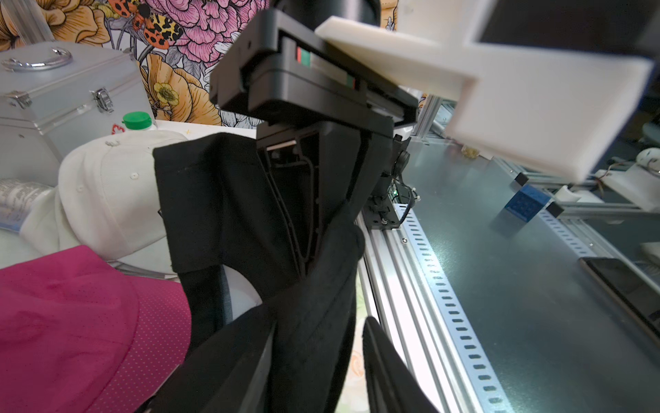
Of the point at x=299, y=207 and the black cap near x=221, y=199, the one farther from the camera is the black cap near x=221, y=199.
The cream cap near x=107, y=192 appears at a camera distance of 28.3cm.
Comparing the point at x=272, y=382 with the point at x=149, y=375, the object at greater depth is the point at x=149, y=375.
In this photo, of the point at x=224, y=75 and the point at x=461, y=192, the more distant one is the point at x=461, y=192.
The distance from the camera to the point at x=329, y=218 is 11.3cm.
The camera is separated from the point at x=81, y=186 by 28.4cm.
